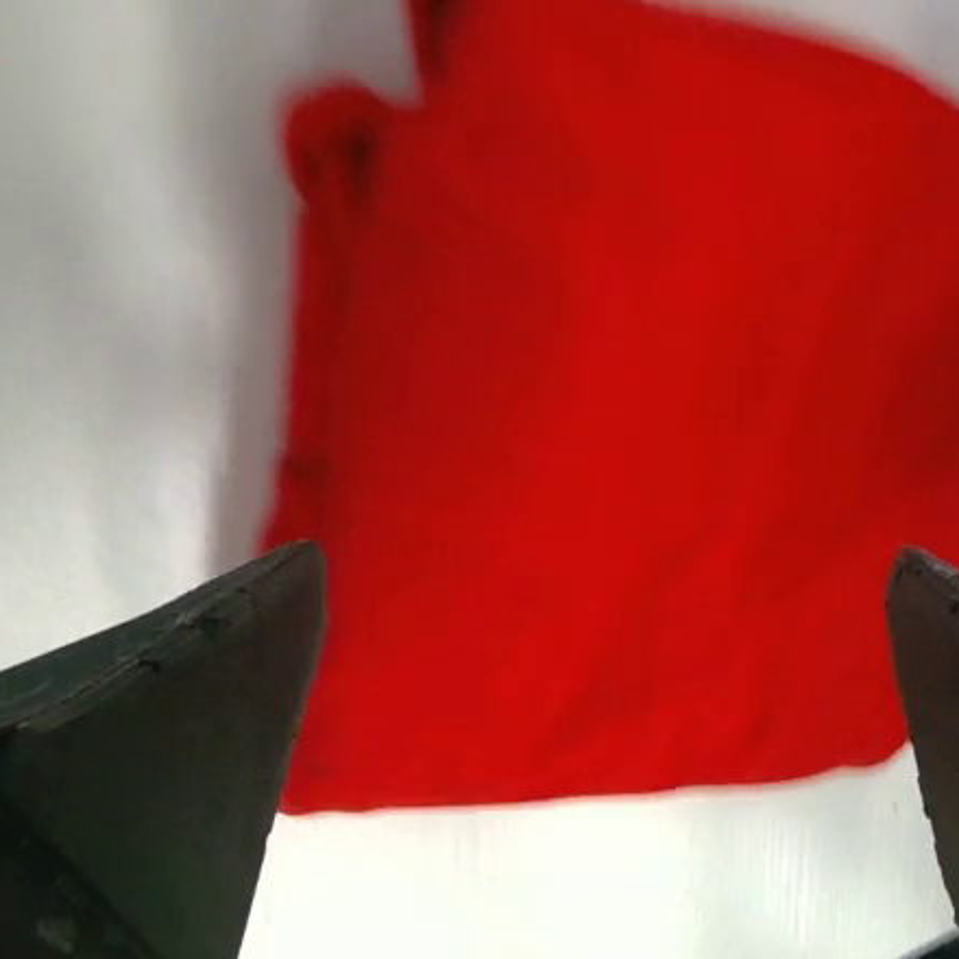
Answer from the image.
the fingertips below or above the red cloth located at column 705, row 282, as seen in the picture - below
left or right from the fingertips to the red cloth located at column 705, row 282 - right
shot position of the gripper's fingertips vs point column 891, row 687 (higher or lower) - higher
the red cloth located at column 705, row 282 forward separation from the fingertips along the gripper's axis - 12.2 cm
